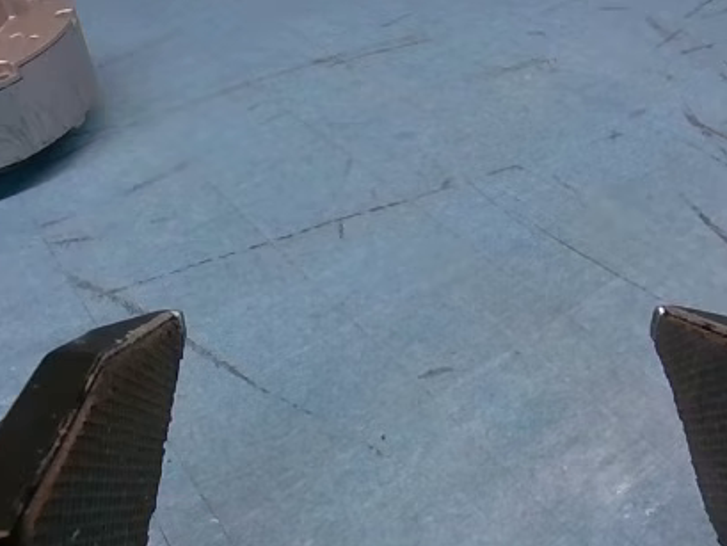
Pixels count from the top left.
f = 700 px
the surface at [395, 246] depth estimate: 18 cm
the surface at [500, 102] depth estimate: 23 cm
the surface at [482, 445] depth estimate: 13 cm
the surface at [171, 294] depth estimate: 17 cm
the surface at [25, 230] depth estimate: 19 cm
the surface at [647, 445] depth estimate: 13 cm
